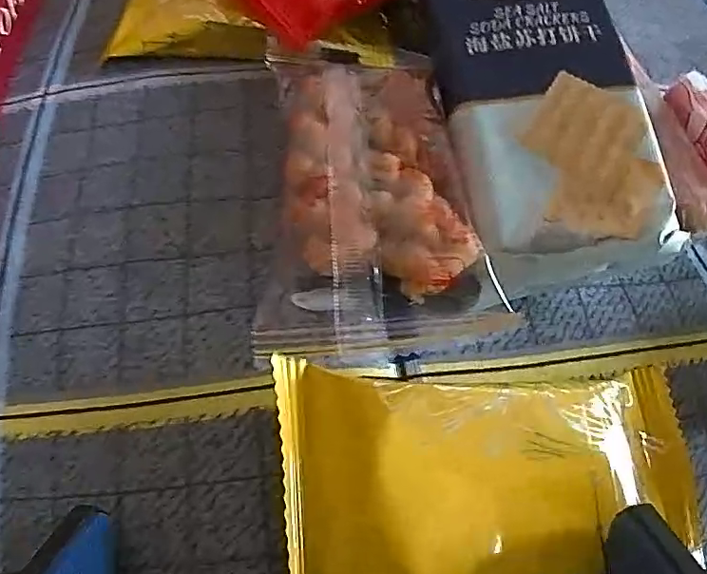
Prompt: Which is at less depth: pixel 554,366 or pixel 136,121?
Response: Pixel 554,366

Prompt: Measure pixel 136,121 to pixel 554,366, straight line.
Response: About 13.9cm

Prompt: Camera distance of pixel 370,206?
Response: About 13.4cm

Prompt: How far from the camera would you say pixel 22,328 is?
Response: About 13.1cm

